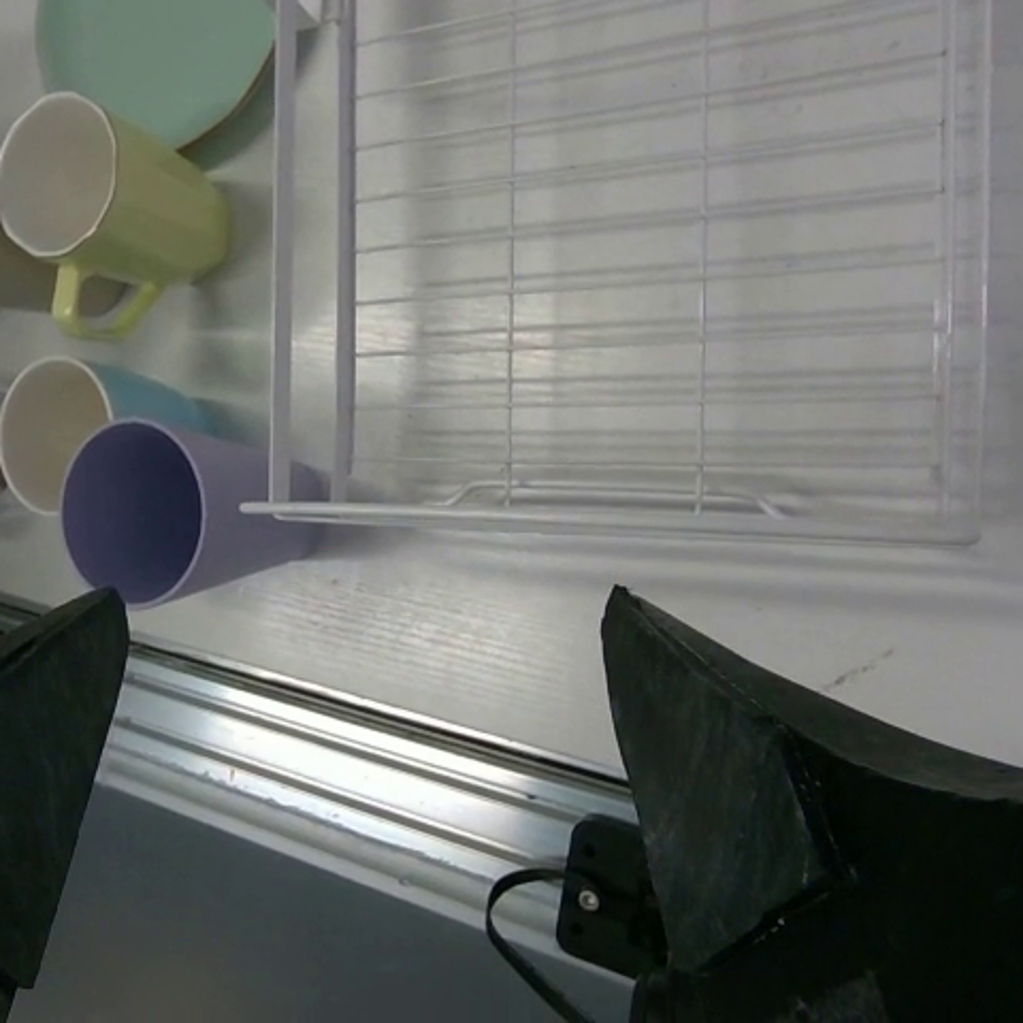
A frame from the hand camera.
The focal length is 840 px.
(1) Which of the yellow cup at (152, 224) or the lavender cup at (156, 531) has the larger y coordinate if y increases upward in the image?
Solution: the yellow cup
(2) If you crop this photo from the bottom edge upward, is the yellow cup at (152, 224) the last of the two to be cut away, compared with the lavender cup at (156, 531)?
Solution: yes
